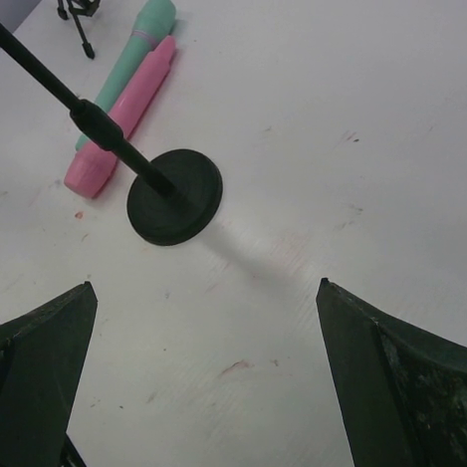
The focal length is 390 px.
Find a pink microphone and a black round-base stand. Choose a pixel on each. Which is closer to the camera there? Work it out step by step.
Pink microphone: pixel (92, 168), depth ≈ 44.4 cm
Black round-base stand: pixel (166, 221), depth ≈ 39.7 cm
Compare the depths: 39.7 < 44.4
Closer to the camera: black round-base stand
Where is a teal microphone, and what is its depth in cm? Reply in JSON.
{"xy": [155, 19], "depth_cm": 50.6}
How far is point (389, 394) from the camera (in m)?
0.087
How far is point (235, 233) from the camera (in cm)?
37.6
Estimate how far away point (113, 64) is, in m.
0.568
